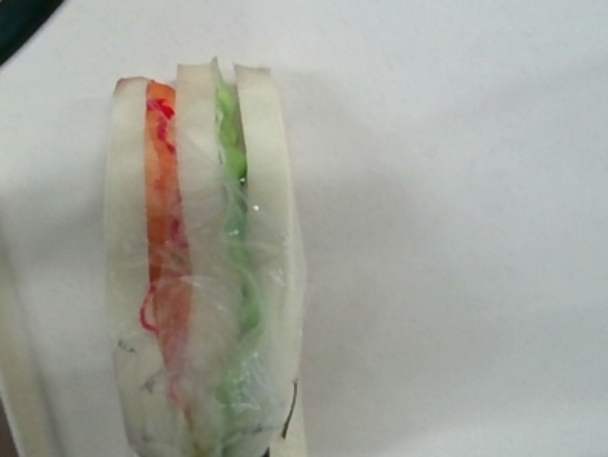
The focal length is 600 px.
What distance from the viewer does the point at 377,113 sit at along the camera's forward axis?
0.664ft

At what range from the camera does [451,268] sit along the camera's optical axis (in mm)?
215

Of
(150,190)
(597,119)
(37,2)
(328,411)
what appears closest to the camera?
(150,190)

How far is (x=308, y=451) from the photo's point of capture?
0.231m

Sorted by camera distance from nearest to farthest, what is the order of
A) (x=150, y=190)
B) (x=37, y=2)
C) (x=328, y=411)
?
1. (x=150, y=190)
2. (x=37, y=2)
3. (x=328, y=411)

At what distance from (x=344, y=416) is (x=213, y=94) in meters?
0.134

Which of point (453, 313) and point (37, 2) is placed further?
point (453, 313)

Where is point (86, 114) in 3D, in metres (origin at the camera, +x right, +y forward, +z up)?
(-0.074, 0.200, 0.039)

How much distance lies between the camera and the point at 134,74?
19.8cm

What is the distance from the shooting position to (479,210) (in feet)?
0.692

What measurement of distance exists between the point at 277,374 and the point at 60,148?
0.126 meters

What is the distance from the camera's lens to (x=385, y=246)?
8.39 inches

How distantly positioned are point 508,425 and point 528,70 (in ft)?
0.428

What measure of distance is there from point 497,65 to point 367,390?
12.3cm

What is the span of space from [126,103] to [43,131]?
2.31 inches

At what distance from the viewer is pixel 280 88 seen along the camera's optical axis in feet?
0.656

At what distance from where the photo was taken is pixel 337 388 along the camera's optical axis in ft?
0.739

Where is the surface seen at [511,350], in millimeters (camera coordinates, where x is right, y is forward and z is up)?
(76, 223, -45)

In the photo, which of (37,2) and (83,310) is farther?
(83,310)

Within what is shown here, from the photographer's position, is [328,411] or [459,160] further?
[328,411]

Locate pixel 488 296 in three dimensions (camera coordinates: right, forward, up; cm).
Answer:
(6.6, 21.8, -2.5)

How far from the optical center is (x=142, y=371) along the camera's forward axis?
4.65 inches

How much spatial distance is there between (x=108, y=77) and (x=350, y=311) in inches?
4.62
